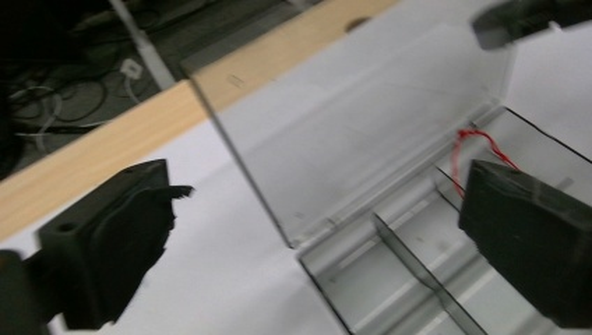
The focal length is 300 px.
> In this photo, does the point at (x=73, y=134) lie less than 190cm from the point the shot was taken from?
Yes.
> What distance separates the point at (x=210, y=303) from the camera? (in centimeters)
21.4cm.
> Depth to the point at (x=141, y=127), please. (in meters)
0.341m.
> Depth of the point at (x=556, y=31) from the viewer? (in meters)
0.309m.
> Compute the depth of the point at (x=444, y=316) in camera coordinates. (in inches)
7.5in.
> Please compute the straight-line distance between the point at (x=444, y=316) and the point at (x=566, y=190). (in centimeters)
12.3cm.
